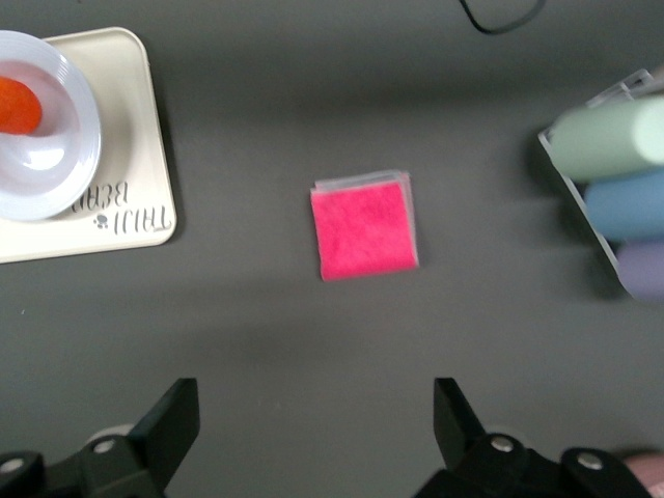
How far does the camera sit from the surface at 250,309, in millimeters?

539

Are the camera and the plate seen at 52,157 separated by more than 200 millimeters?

yes

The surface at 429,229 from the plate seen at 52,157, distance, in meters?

0.501

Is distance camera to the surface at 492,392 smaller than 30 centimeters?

no

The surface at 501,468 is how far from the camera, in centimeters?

9.5

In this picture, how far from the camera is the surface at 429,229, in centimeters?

50.8

